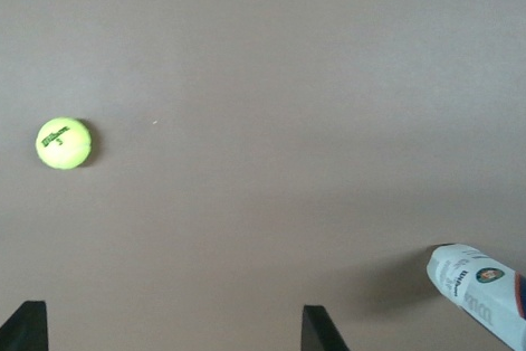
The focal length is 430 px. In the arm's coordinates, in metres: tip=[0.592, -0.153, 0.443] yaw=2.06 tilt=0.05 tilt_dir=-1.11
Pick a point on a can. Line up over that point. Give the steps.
Can: pixel (515, 306)
Going straight down, the gripper lands at: (210, 182)
Error right in the picture ≈ 0.310 m
Error up in the picture ≈ -0.109 m
Picture right, in the arm's axes = (cos(yaw), sin(yaw)) = (cos(2.06), sin(2.06)) = (-0.470, 0.883)
Picture up, in the arm's axes = (-sin(yaw), cos(yaw)) = (-0.883, -0.470)
Move = error right · picture right + error up · picture up = 0.310 · (-0.470, 0.883) + (-0.109) · (-0.883, -0.470) = (-0.049, 0.325) m
Goal = tip + move = (0.592, -0.153) + (-0.049, 0.325) = (0.543, 0.172) m
Distance to move = √((-0.049)² + 0.325²) = 0.329 m
Lined up already (within 0.02 m)? 0.329 ≥ 0.02, so no
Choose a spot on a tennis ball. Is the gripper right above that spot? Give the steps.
Tennis ball: pixel (63, 143)
Going straight down, the gripper lands at: (210, 182)
Error right in the picture ≈ -0.185 m
Error up in the picture ≈ 0.060 m
Picture right, in the arm's axes = (cos(yaw), sin(yaw)) = (cos(2.06), sin(2.06)) = (-0.470, 0.883)
Picture up, in the arm's axes = (-sin(yaw), cos(yaw)) = (-0.883, -0.470)
Move = error right · picture right + error up · picture up = -0.185 · (-0.470, 0.883) + 0.060 · (-0.883, -0.470) = (0.034, -0.192) m
Goal = tip + move = (0.592, -0.153) + (0.034, -0.192) = (0.626, -0.345) m
Distance to move = √(0.034² + (-0.192)²) = 0.195 m
Lined up (within 0.02 m)? 0.195 ≥ 0.02, so no
